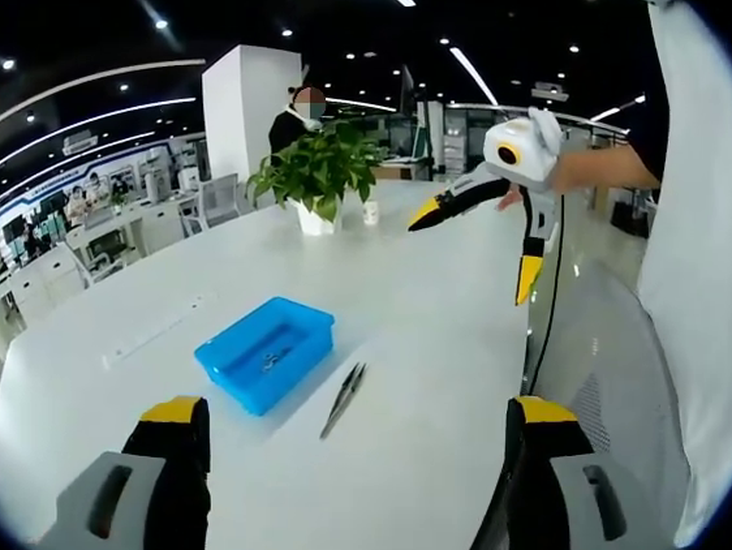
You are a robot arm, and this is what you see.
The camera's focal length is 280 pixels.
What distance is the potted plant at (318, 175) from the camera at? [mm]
645
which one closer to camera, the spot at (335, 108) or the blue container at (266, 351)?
blue container at (266, 351)
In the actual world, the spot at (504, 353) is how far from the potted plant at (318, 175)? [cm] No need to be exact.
56
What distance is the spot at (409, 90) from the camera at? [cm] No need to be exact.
161
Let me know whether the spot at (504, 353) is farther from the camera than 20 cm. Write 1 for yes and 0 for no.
1
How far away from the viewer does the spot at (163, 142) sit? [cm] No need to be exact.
423
